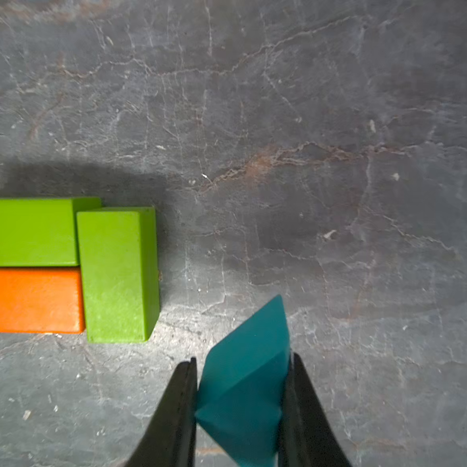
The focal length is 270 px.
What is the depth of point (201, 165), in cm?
15.3
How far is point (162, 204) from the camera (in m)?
0.156
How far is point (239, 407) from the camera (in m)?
0.079
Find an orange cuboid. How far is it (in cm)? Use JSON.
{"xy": [8, 300], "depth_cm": 13.3}
